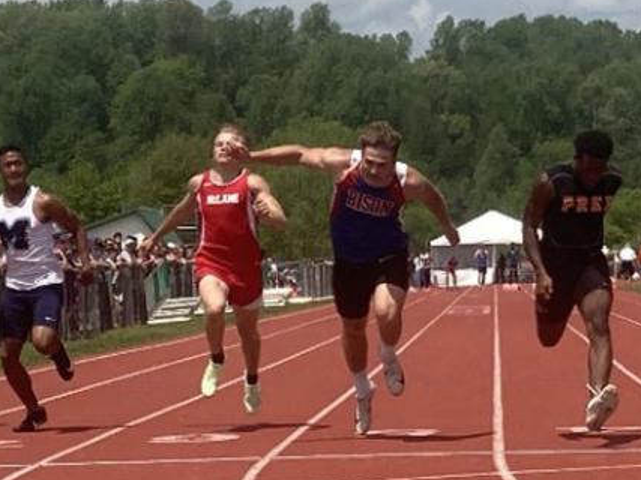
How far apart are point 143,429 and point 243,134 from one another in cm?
213

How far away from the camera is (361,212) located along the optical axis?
1167 centimetres

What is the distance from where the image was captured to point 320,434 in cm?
1225

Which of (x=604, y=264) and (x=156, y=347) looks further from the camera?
(x=156, y=347)

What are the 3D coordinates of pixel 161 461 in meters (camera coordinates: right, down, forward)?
(-0.89, 1.24, 10.91)

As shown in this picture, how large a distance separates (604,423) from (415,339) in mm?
15054

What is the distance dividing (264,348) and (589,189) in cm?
1422

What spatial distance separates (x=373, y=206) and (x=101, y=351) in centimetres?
1410

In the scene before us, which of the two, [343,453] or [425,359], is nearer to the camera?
[343,453]

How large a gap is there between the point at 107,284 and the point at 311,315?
27.7 feet

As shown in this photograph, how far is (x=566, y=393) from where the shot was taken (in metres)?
15.2

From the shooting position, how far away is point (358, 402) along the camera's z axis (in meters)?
11.9

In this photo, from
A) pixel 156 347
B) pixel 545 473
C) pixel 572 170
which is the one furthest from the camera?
pixel 156 347

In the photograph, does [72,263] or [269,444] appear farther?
[72,263]

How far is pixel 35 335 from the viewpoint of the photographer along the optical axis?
13.1 m

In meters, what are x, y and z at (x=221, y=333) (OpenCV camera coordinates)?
(-0.67, 0.64, 13.26)

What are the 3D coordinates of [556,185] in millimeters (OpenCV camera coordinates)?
(1388, -323, 11330)

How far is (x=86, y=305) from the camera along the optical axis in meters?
31.1

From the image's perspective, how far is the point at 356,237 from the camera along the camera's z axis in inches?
463

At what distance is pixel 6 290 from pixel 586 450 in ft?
14.6

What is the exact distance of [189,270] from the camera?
156 feet

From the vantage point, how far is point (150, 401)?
52.2ft

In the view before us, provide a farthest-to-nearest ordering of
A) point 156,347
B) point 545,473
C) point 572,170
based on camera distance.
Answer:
point 156,347
point 572,170
point 545,473
